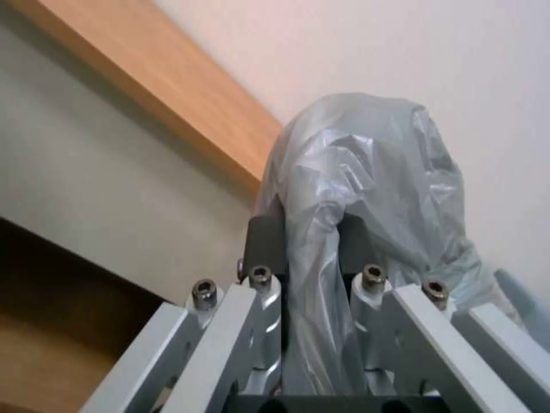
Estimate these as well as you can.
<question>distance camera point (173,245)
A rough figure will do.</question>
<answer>28 centimeters</answer>
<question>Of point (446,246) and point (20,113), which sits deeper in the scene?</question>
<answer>Point (20,113)</answer>
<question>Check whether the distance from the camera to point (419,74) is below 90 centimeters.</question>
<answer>Yes</answer>
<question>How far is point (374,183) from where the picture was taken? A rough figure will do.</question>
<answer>13 centimeters</answer>
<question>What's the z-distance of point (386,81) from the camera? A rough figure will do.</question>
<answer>61 centimeters</answer>
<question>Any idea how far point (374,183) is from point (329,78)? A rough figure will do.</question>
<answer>49 centimeters</answer>
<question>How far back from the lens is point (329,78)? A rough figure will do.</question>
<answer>58 centimeters</answer>
